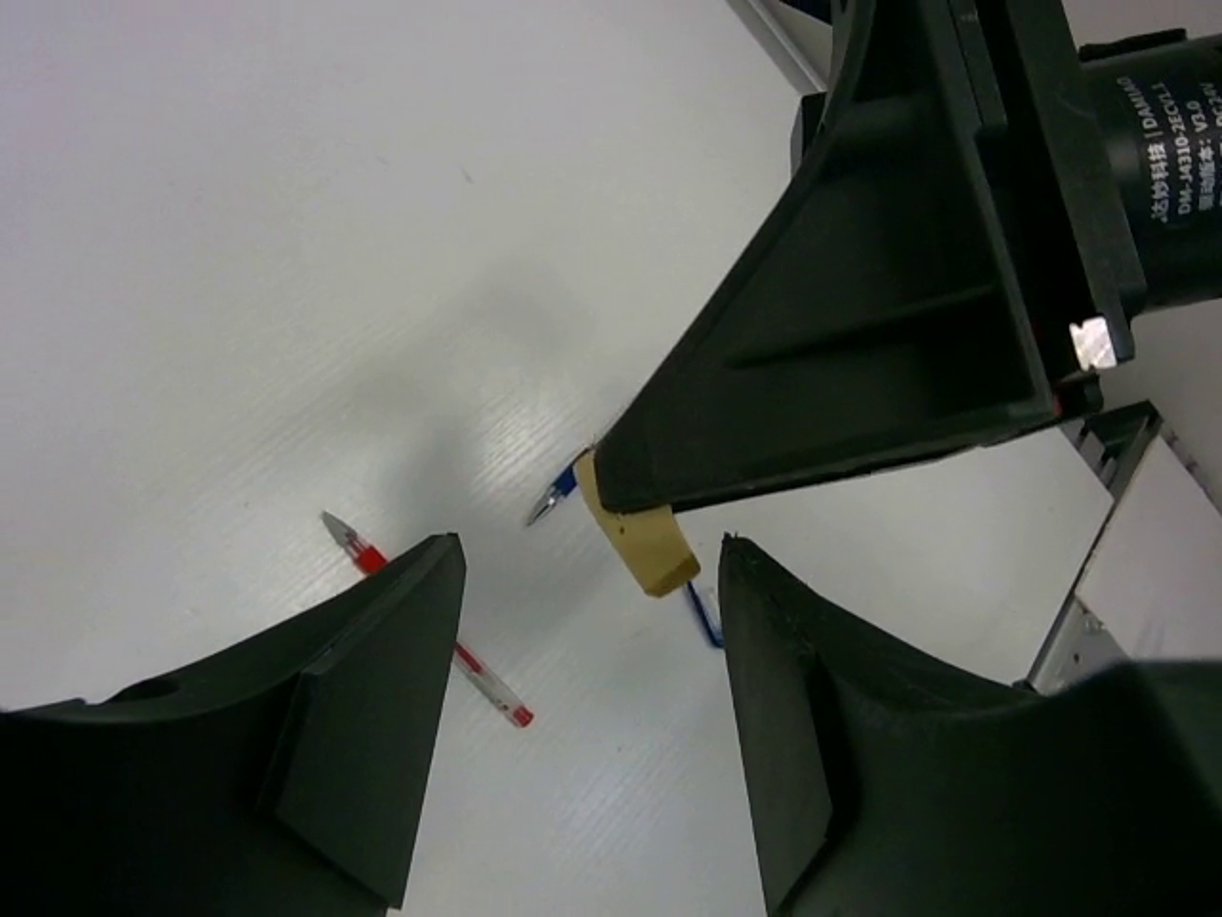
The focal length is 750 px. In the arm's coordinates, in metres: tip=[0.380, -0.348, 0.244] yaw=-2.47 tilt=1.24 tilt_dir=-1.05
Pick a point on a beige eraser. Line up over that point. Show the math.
Beige eraser: at (652, 543)
Going straight down, the gripper lands at: (406, 653)
Offset right in the picture ≈ 0.013 m
Offset up in the picture ≈ 0.001 m
Picture right, in the arm's axes = (cos(yaw), sin(yaw)) = (cos(-2.47), sin(-2.47)) = (-0.783, -0.622)
Picture up, in the arm's axes = (-sin(yaw), cos(yaw)) = (0.622, -0.783)
Move = offset right × picture right + offset up × picture up = 0.013 × (-0.783, -0.622) + 0.001 × (0.622, -0.783) = (-0.010, -0.009) m
New position = tip + move = (0.380, -0.348) + (-0.010, -0.009) = (0.370, -0.357) m
Length of the move = √((-0.010)² + (-0.009)²) = 0.013 m
Lined up before moving (within 0.02 m)? 0.013 < 0.02, so yes
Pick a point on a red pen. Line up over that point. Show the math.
Red pen: at (516, 711)
Going straight down, the gripper lands at: (406, 653)
Offset right in the picture ≈ 0.055 m
Offset up in the picture ≈ -0.026 m
Picture right, in the arm's axes = (cos(yaw), sin(yaw)) = (cos(-2.47), sin(-2.47)) = (-0.783, -0.622)
Picture up, in the arm's axes = (-sin(yaw), cos(yaw)) = (0.622, -0.783)
Move = offset right × picture right + offset up × picture up = 0.055 × (-0.783, -0.622) + (-0.026) × (0.622, -0.783) = (-0.059, -0.014) m
New position = tip + move = (0.380, -0.348) + (-0.059, -0.014) = (0.321, -0.362) m
Length of the move = √((-0.059)² + (-0.014)²) = 0.061 m
Lined up before moving (within 0.02 m)? 0.061 ≥ 0.02, so no
